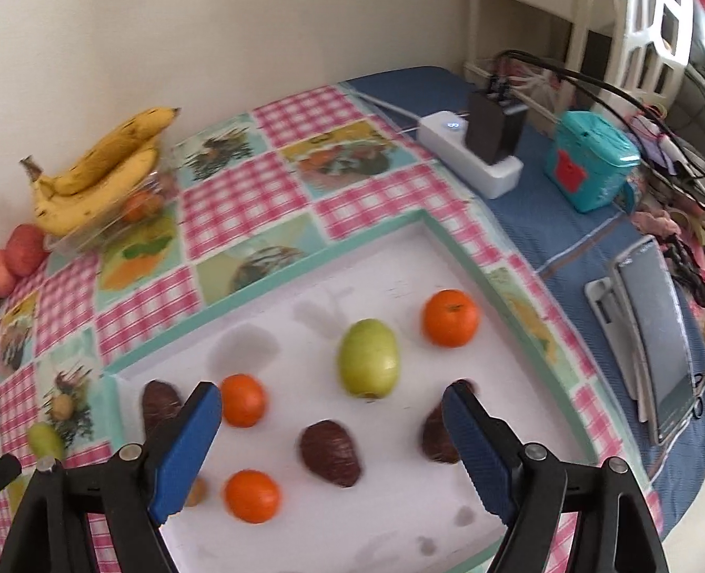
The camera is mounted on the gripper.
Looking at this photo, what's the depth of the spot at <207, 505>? It's roughly 17.0 centimeters from the lens.
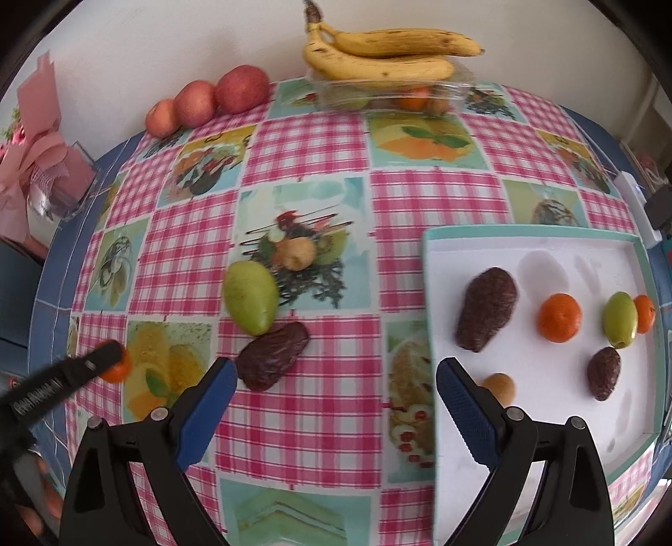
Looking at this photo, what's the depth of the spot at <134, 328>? It's roughly 19.7 centimeters from the lens.
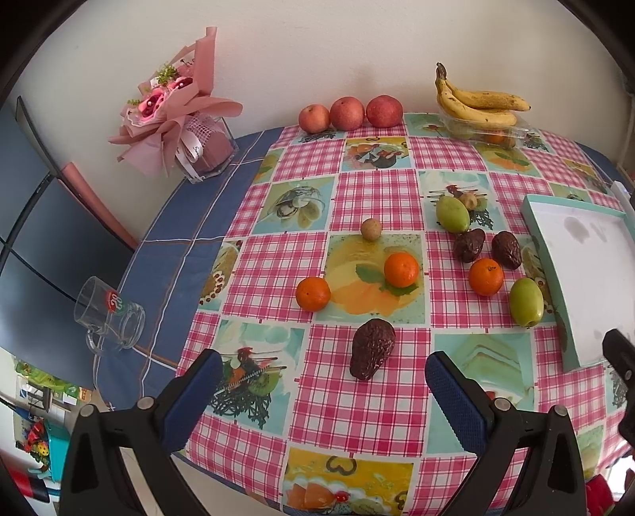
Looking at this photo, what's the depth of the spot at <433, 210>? It's roughly 29.1 centimeters from the lens.
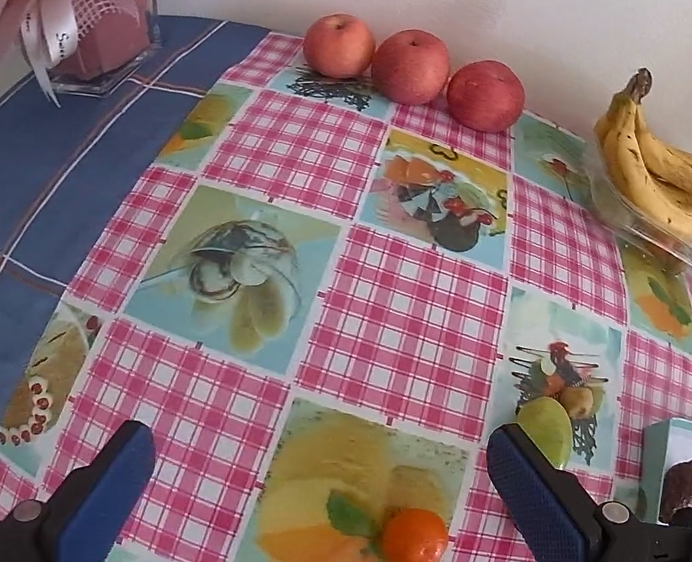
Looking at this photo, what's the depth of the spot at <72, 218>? It's roughly 26.3 centimeters from the lens.
